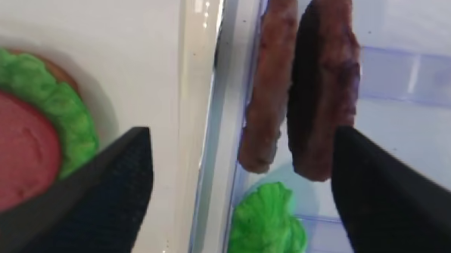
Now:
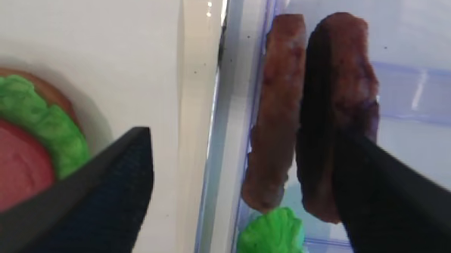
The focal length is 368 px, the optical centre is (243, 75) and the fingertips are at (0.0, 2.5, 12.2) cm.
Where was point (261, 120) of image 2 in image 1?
[257, 81]
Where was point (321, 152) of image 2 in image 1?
[310, 112]
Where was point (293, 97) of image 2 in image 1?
[285, 58]
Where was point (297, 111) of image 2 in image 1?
[289, 70]
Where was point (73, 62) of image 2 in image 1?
[79, 44]
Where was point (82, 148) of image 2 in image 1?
[88, 124]
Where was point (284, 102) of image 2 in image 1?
[277, 63]
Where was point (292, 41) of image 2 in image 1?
[285, 12]
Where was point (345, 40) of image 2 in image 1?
[332, 13]
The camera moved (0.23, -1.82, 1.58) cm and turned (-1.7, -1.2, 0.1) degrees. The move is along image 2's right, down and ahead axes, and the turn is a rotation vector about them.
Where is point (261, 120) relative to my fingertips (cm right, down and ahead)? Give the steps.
Same point in image 1: (257, 81)
Lens distortion: small
Corrected for the turn = (257, 81) rotated by (1.7, 1.2, -0.1) degrees = (265, 70)
Disparity in y = 70 - 120 = -50 px
Pixels from centre = 70 - 75 = -5 px
Depth = (focal length × move down - pixels from centre × move ahead) / disparity = (368 × (-1.82) - (-5) × 1.58) / (-50) = (-669.76 - (-7.9)) / (-50) = -661.86 / (-50) = 13.2 cm
Right of the camera = (x - centre x) × depth / focal length = (261 - 243) × 13.2 / 368 = 0.6 cm
Down from the camera = (y - centre y) × depth / focal length = (120 - 75) × 13.2 / 368 = 1.6 cm
From the fingertips = (right, down, depth) - fingertips = (0.6, 1.6, 13.2) - (0.0, 2.5, 12.2) = (0.6, -0.9, 1.0) cm
Would the fingertips close on that exact spot? maybe
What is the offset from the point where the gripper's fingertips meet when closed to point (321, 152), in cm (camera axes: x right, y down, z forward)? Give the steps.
Same point in image 1: (310, 112)
Lens distortion: small
Corrected for the turn = (310, 112) rotated by (1.7, 1.2, -0.1) degrees = (318, 101)
Disparity in y = 101 - 152 = -51 px
Pixels from centre = 101 - 75 = 26 px
Depth = (focal length × move down - pixels from centre × move ahead) / disparity = (368 × (-1.82) - 26 × 1.58) / (-51) = (-669.76 - 41.08) / (-51) = -710.84 / (-51) = 13.9 cm
Right of the camera = (x - centre x) × depth / focal length = (321 - 243) × 13.9 / 368 = 2.9 cm
Down from the camera = (y - centre y) × depth / focal length = (152 - 75) × 13.9 / 368 = 2.9 cm
From the fingertips = (right, down, depth) - fingertips = (2.9, 2.9, 13.9) - (0.0, 2.5, 12.2) = (2.9, 0.4, 1.7) cm
Would the fingertips close on that exact spot? maybe
